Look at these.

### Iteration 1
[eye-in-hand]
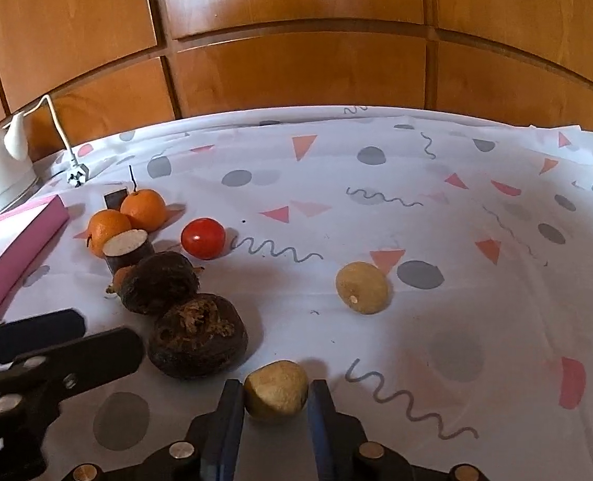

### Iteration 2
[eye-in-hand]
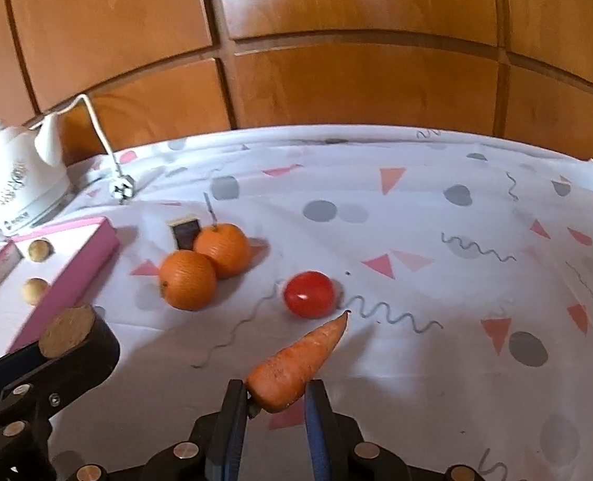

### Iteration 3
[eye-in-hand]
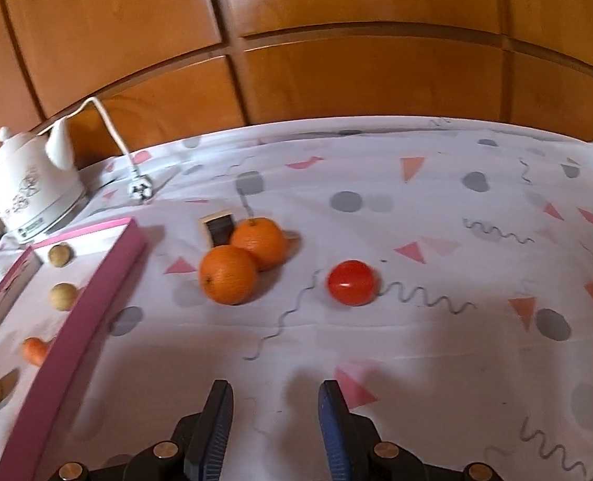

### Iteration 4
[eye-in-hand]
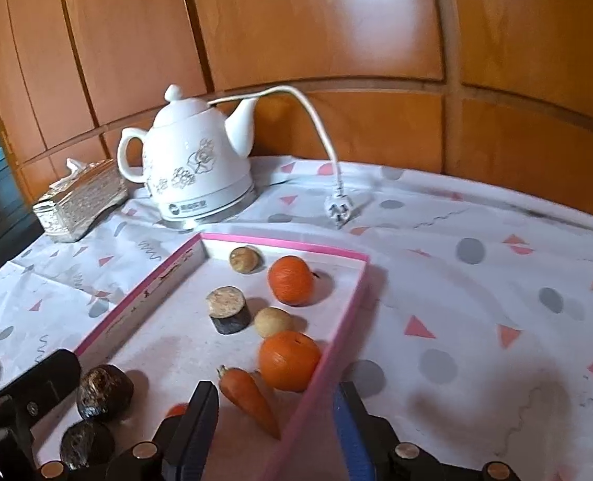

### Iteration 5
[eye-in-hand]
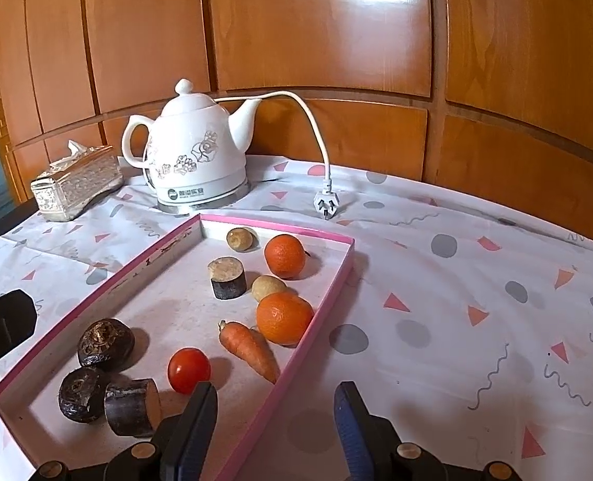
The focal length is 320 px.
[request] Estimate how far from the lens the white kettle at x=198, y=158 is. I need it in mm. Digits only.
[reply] 417
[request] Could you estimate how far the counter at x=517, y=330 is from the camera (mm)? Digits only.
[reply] 244
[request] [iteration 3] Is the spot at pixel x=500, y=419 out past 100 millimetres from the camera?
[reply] Yep
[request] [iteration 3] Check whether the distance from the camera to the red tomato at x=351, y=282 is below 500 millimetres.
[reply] Yep
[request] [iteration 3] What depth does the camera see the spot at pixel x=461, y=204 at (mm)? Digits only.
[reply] 275
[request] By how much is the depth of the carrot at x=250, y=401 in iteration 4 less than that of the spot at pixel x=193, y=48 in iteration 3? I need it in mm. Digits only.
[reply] 211
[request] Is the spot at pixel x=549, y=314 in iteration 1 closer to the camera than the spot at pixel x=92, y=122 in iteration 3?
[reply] Yep
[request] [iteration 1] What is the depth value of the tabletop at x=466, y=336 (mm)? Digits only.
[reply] 149
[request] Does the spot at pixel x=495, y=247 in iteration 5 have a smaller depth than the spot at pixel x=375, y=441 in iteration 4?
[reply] Nope
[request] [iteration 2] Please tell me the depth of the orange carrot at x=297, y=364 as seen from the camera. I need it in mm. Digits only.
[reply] 117
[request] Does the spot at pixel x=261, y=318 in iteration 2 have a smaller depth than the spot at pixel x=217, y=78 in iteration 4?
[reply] Yep
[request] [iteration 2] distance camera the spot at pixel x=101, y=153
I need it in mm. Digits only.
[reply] 479
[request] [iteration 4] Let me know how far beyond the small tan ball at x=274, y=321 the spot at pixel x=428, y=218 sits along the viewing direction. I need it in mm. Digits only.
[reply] 144
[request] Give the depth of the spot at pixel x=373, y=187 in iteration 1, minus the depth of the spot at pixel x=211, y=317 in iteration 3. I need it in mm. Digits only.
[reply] 88
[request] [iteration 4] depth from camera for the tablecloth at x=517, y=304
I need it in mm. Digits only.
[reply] 240
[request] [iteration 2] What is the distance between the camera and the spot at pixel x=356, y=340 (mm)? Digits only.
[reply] 174
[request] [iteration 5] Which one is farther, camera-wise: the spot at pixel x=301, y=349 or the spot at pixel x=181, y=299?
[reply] spot at pixel x=181, y=299
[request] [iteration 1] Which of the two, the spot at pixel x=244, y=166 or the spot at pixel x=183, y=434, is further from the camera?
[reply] spot at pixel x=244, y=166
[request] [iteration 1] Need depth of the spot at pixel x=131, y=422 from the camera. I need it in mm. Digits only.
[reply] 114
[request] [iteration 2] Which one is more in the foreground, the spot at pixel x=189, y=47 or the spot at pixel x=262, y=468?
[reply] spot at pixel x=262, y=468
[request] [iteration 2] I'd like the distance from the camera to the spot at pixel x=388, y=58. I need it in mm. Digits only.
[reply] 368
